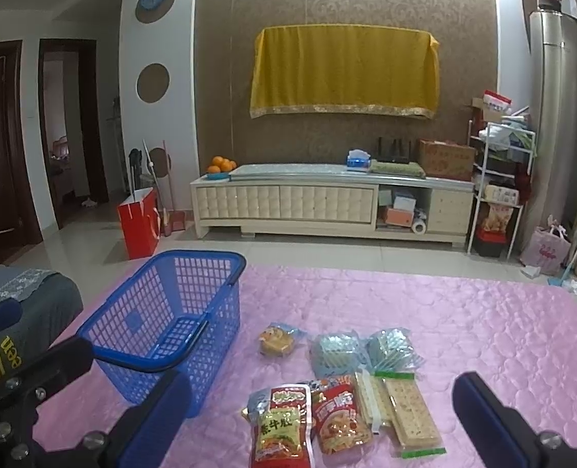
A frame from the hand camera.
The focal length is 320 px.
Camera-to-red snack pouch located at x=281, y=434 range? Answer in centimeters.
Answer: 29.8
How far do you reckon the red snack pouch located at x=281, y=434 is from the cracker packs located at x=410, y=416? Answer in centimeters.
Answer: 16.0
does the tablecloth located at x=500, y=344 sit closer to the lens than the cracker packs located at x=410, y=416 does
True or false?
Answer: False.
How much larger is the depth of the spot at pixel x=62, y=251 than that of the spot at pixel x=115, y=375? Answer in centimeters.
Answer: 174.7
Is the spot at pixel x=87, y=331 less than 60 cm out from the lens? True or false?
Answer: True.
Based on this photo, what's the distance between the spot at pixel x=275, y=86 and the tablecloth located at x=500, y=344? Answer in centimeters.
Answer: 185.7
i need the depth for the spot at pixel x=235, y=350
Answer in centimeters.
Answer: 46.4
